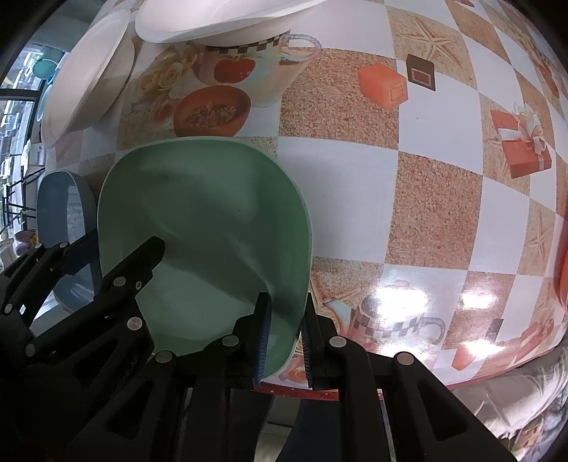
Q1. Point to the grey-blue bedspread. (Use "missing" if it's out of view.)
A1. missing

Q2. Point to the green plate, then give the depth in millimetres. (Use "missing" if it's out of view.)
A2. (209,227), 120 millimeters

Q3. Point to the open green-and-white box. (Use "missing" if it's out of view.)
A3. missing

